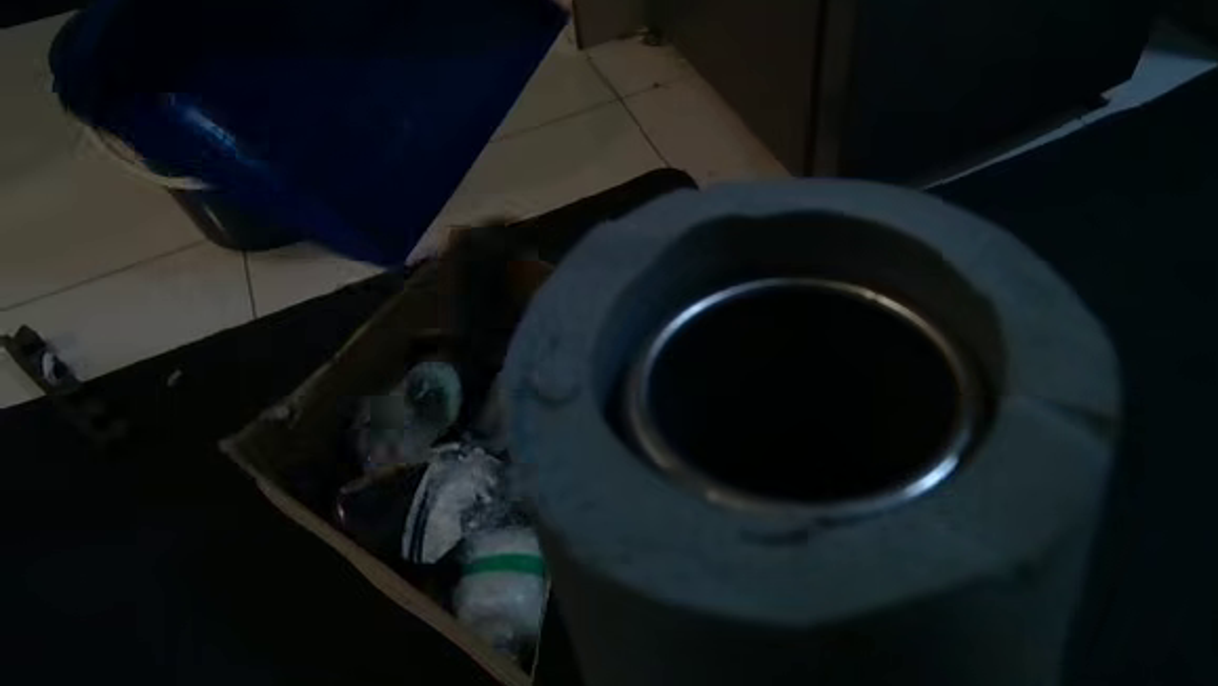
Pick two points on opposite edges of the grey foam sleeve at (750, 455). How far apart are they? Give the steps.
Real span ≈ 6.1 cm
Edge pixels: (514, 455), (1109, 455)
Span in the image = 1109 − 514 = 595 px
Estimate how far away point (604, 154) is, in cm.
111.3
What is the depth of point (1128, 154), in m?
1.052
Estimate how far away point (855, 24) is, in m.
0.839
